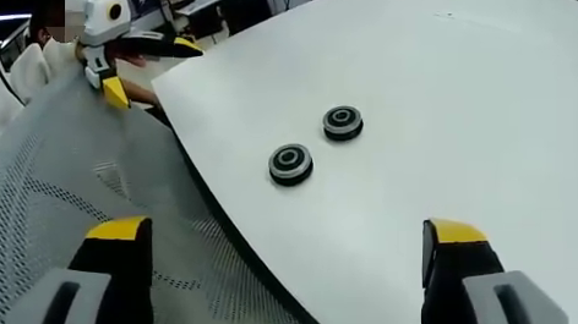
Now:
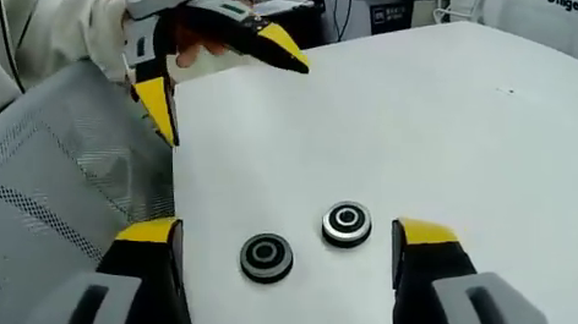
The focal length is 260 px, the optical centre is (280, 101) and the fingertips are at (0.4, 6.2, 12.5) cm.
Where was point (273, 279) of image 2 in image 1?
[299, 178]
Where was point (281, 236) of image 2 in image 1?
[297, 143]
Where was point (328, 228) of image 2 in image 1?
[329, 126]
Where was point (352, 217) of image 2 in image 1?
[345, 115]
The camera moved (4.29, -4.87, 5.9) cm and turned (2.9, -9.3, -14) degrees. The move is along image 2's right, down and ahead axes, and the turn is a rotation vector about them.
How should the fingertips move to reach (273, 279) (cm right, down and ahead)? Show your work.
Same point in image 1: (299, 178)
Lens distortion: too large to triangulate
Depth by eye ≈ 16.6 cm
Right of the camera ≈ -0.5 cm
Down from the camera ≈ 13.7 cm
Offset = (right, down, depth) - fingertips = (-0.5, 13.7, 16.6) - (0.4, 6.2, 12.5) = (-0.9, 7.5, 4.1) cm
Between the fingers? no
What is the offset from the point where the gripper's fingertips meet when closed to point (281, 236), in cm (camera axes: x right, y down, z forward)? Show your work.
Same point in image 1: (297, 143)
Lens distortion: too large to triangulate
Depth by eye ≈ 19.3 cm
Right of the camera ≈ 0.1 cm
Down from the camera ≈ 11.1 cm
Offset = (right, down, depth) - fingertips = (0.1, 11.1, 19.3) - (0.4, 6.2, 12.5) = (-0.3, 4.9, 6.8) cm
Between the fingers? no
